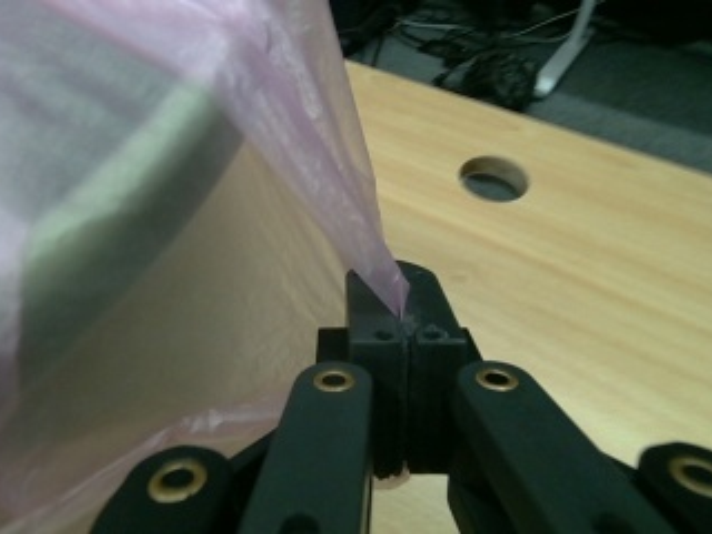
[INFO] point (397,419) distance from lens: 7.8 centimeters
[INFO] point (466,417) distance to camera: 6.6 centimeters
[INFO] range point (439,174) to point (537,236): 8.2 centimeters
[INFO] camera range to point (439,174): 35.1 centimeters
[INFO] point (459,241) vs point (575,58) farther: Point (575,58)
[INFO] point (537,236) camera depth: 31.5 centimeters
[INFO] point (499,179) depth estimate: 35.1 centimeters
